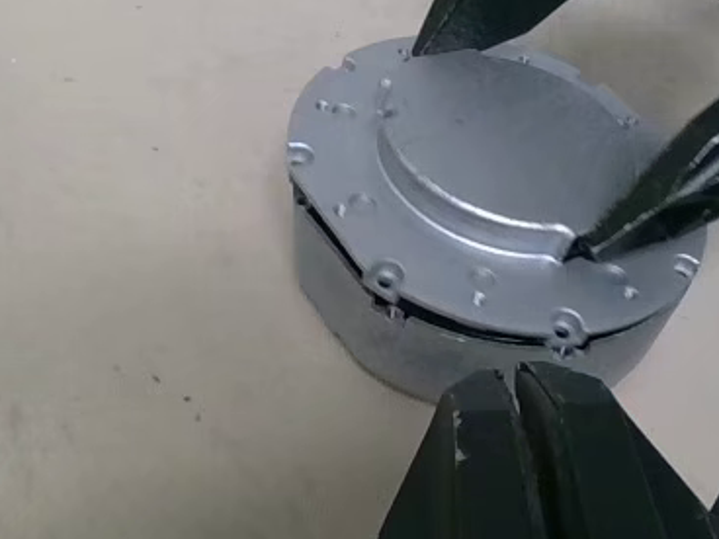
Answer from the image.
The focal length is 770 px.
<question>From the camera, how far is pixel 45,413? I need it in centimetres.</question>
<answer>14.7 centimetres from the camera.</answer>
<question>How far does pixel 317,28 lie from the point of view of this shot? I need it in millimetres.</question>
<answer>236 millimetres from the camera.</answer>
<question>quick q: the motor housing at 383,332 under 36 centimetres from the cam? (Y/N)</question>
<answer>Y</answer>
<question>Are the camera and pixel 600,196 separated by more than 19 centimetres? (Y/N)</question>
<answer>N</answer>
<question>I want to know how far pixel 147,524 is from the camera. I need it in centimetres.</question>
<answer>The camera is 13.5 centimetres from pixel 147,524.</answer>
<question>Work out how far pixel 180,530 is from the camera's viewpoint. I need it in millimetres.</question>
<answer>Roughly 135 millimetres from the viewpoint.</answer>
